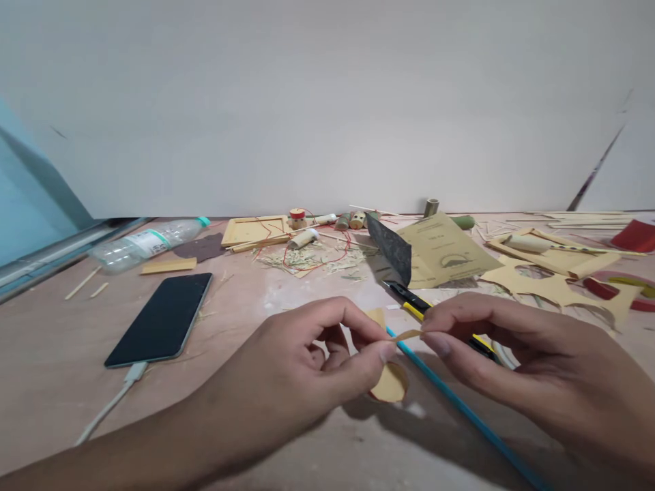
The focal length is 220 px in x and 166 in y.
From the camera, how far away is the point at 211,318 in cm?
28.7

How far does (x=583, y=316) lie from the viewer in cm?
26.5

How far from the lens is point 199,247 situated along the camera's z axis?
454mm

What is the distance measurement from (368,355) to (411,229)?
14.28 inches

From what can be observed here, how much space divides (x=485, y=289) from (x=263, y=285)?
32.7 centimetres

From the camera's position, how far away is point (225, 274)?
0.37m

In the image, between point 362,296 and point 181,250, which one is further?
point 181,250

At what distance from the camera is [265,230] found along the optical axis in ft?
1.58

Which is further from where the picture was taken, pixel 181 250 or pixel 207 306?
pixel 181 250

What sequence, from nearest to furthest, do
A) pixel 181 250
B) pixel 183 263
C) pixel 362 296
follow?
1. pixel 362 296
2. pixel 183 263
3. pixel 181 250

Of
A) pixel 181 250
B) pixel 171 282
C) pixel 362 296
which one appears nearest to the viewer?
pixel 362 296

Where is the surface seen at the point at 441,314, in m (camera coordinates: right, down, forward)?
(0.073, 0.058, 0.139)

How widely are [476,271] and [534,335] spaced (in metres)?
0.20

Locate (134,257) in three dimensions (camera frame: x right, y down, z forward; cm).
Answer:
(-36.0, 2.9, 40.4)

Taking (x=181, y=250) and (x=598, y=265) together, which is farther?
(x=181, y=250)

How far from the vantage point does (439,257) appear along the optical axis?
13.88 inches

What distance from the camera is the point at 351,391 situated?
0.391 ft

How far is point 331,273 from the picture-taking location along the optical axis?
13.97 inches

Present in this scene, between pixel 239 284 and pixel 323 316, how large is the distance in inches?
9.68

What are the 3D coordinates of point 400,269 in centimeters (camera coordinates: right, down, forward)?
(11.1, 4.6, 32.5)

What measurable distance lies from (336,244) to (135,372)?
34.9 cm

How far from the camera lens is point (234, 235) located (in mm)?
462

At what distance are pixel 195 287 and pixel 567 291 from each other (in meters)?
0.52
